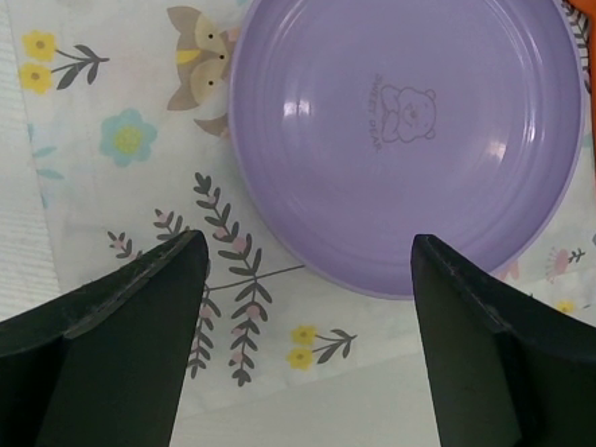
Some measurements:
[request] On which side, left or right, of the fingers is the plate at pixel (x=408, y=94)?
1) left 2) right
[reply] 2)
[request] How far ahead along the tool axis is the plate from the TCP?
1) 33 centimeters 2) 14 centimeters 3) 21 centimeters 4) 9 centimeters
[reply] 2)
